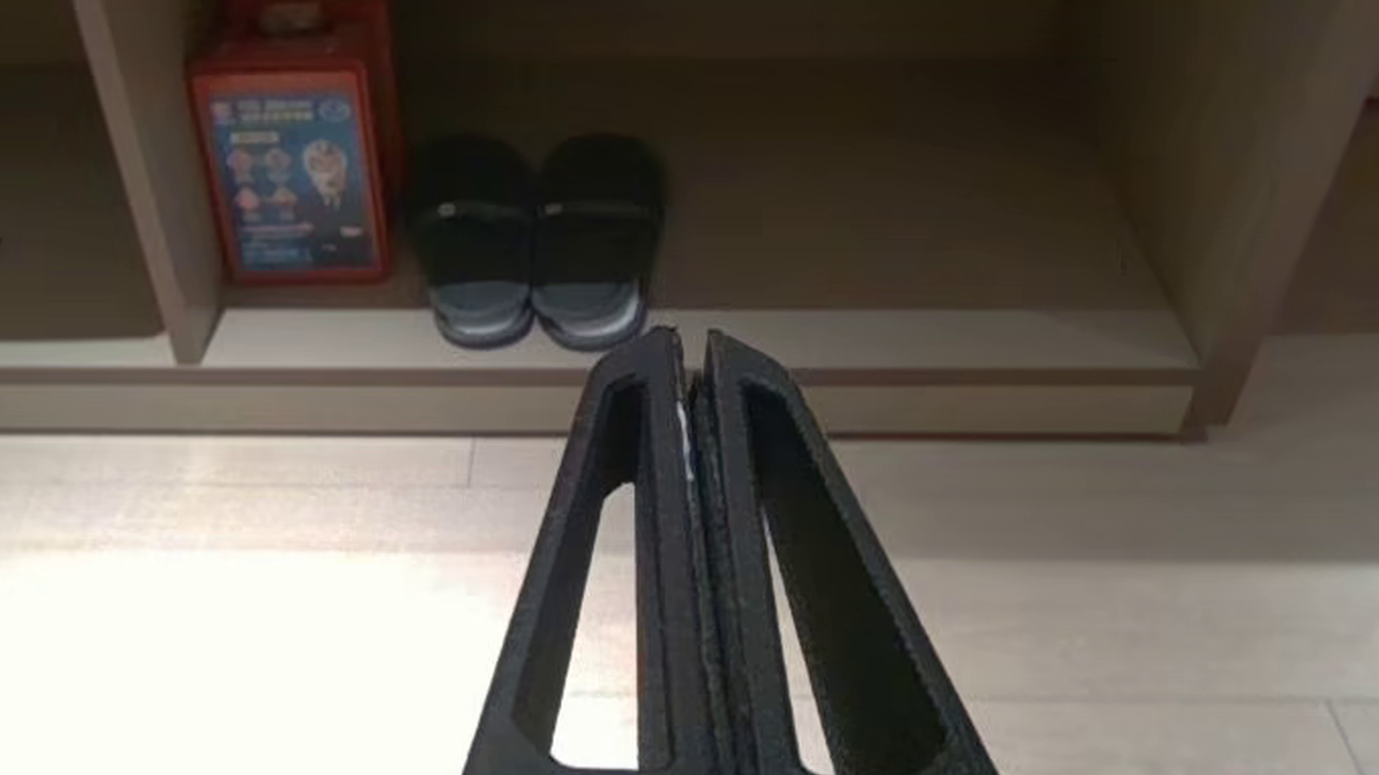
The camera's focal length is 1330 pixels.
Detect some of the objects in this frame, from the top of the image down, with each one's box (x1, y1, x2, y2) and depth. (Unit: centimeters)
red box: [189, 22, 393, 283], 102.7 cm
black slipper: [407, 134, 533, 350], 113.1 cm
black slipper: [531, 134, 665, 352], 114.3 cm

